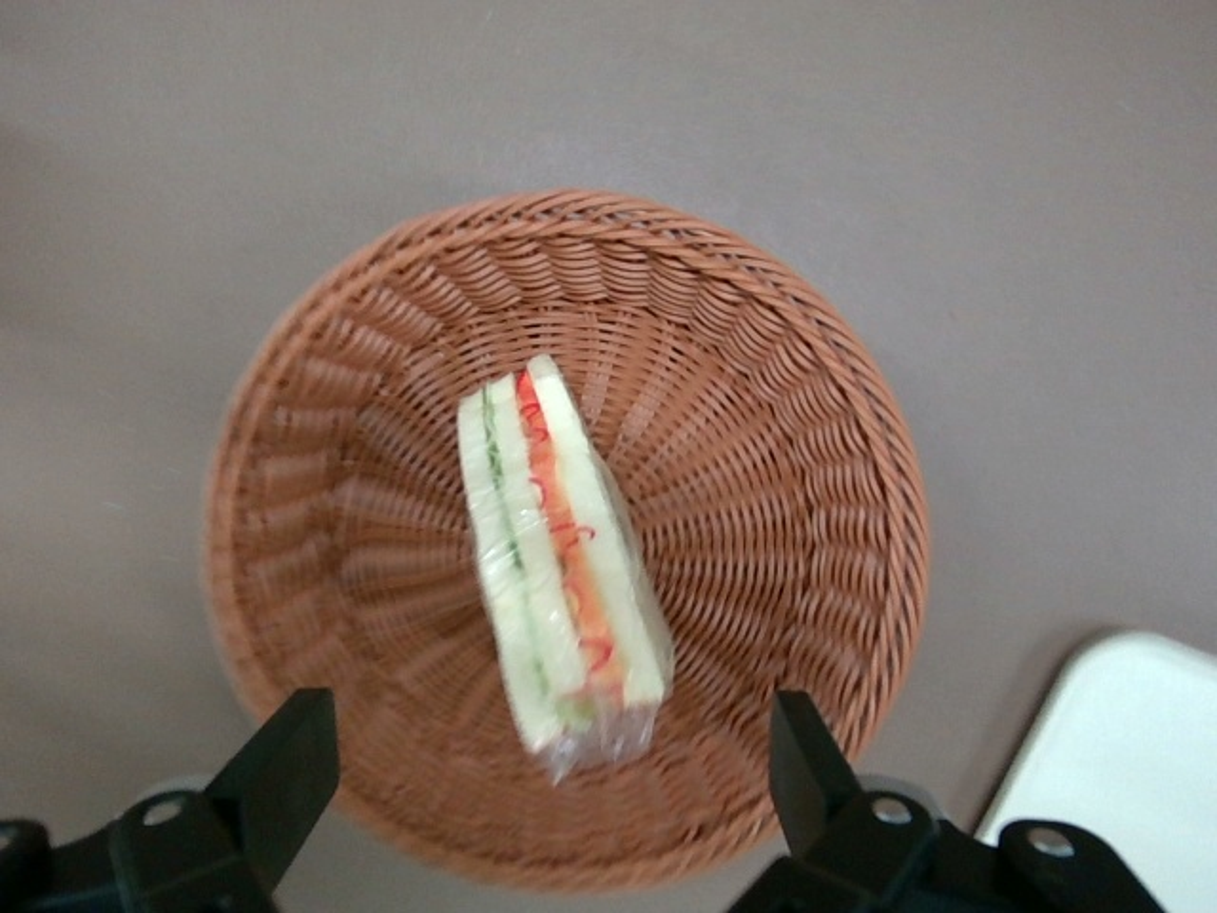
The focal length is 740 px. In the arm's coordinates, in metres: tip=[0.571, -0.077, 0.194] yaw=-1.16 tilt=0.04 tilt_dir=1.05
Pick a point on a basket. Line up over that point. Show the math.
Basket: pixel (746, 423)
Spot straight below the gripper: (581, 594)
Gap right in the picture ≈ 0.068 m
Gap up in the picture ≈ 0.049 m
Picture right, in the arm's axes = (cos(yaw), sin(yaw)) = (cos(-1.16), sin(-1.16)) = (0.399, -0.917)
Picture up, in the arm's axes = (-sin(yaw), cos(yaw)) = (0.917, 0.399)
Move = gap right × picture right + gap up × picture up = 0.068 × (0.399, -0.917) + 0.049 × (0.917, 0.399) = (0.072, -0.043) m
Goal = tip + move = (0.571, -0.077) + (0.072, -0.043) = (0.643, -0.120) m
Length of the move = √(0.072² + (-0.043)²) = 0.084 m
Lined up to begin with (within 0.02 m)? 0.084 ≥ 0.02, so no
